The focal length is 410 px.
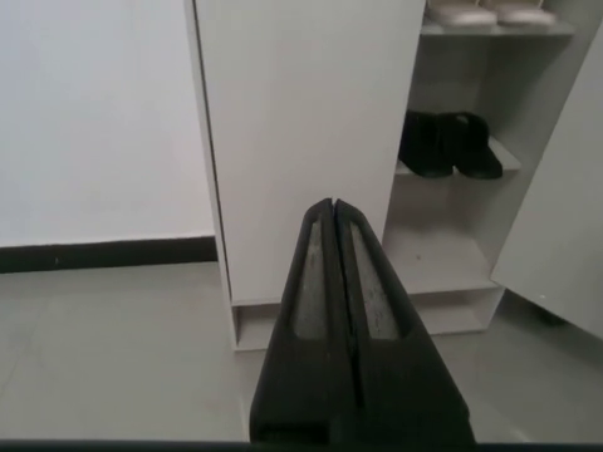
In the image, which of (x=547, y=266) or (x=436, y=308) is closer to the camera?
(x=547, y=266)

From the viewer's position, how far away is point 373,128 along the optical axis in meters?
0.503

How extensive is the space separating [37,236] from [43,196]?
10.6 centimetres

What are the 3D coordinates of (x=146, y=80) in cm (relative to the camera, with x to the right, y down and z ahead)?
(-26.0, -24.3, 68.8)

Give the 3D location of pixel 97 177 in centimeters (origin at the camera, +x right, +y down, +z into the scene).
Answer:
(-39.0, -9.3, 78.4)

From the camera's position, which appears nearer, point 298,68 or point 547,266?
point 298,68

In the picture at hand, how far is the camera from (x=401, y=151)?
0.653 meters

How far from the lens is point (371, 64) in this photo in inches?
17.88

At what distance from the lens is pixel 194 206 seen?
852 mm

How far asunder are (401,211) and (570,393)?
0.454 m

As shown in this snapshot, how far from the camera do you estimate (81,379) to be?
0.724 meters

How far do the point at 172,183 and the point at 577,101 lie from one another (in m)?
0.676

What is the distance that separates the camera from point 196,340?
2.580 ft

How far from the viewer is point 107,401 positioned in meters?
0.696

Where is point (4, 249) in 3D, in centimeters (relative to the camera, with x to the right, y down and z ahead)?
(-61.8, 4.9, 84.7)

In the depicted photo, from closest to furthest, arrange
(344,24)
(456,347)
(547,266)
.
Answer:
(344,24) → (547,266) → (456,347)

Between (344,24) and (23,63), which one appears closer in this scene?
(344,24)

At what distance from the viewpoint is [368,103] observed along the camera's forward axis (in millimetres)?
482

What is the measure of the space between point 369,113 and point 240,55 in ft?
0.538

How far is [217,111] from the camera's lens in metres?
0.455

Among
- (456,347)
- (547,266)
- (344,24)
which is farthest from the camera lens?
(456,347)

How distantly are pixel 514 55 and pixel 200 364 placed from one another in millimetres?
754

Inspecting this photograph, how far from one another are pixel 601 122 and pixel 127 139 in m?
0.732
